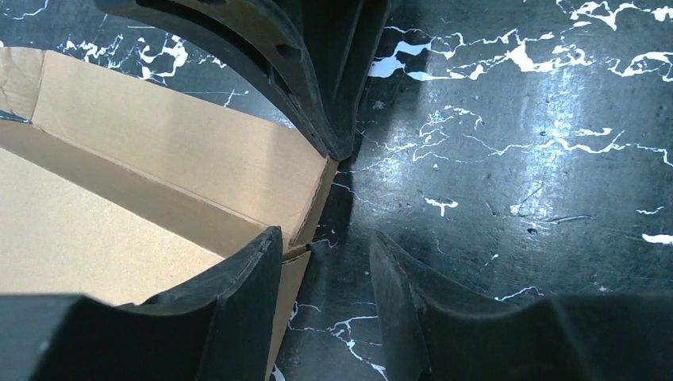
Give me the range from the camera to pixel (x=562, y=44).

16.1 cm.

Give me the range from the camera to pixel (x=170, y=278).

14.5 cm.

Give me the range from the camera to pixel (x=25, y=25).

27.8 cm.

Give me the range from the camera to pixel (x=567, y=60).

16.1 cm.

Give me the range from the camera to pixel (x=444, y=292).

7.9 cm.

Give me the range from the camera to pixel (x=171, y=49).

23.2 cm.

